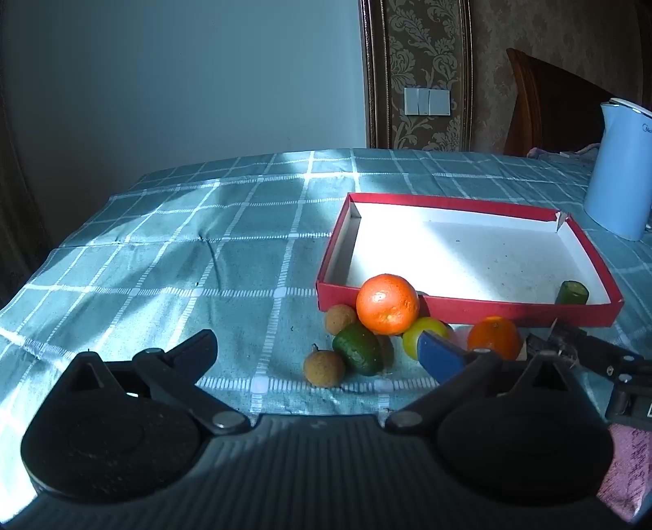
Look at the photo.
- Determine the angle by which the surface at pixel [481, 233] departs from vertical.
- ~87°
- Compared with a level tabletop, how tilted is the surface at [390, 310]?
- ~63°
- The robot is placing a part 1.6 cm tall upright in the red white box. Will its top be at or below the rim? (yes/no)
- yes
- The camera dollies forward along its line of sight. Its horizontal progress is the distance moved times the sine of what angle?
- ~53°
